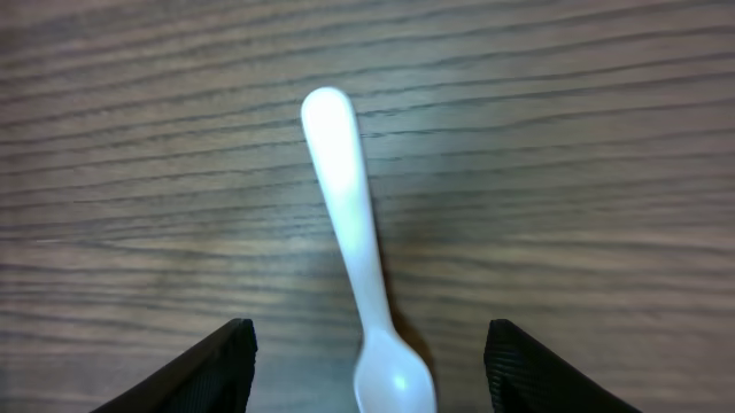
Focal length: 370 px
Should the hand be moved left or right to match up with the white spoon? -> Right.
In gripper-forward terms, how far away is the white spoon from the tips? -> Roughly 39 mm ahead of the tips.
